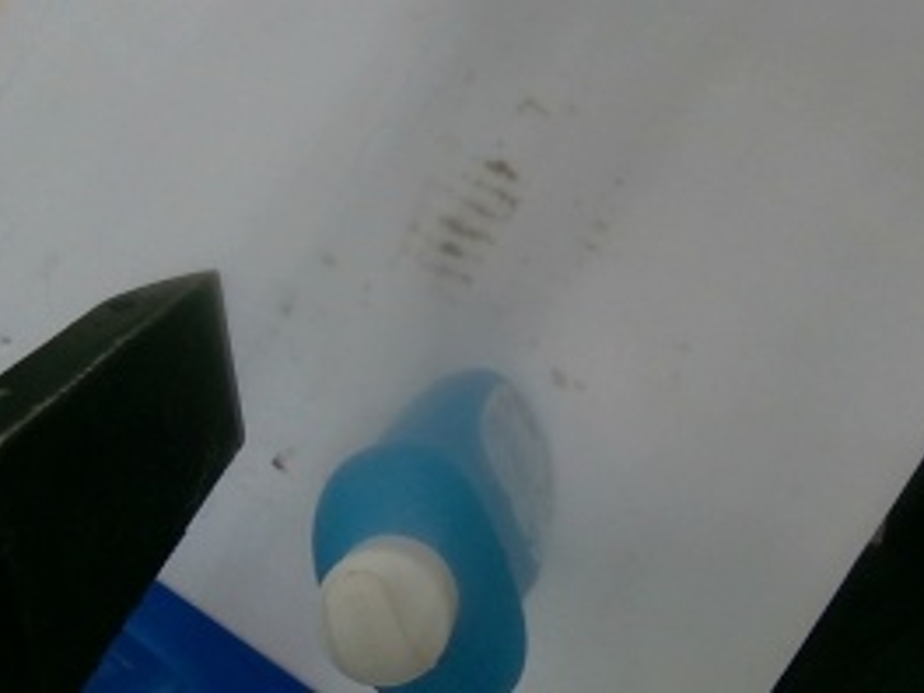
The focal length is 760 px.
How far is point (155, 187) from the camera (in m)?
0.378
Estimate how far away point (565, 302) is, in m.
0.362
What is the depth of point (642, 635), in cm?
36.0
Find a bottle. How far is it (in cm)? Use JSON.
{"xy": [435, 505], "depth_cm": 20.1}
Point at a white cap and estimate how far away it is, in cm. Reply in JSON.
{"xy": [390, 589], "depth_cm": 17.2}
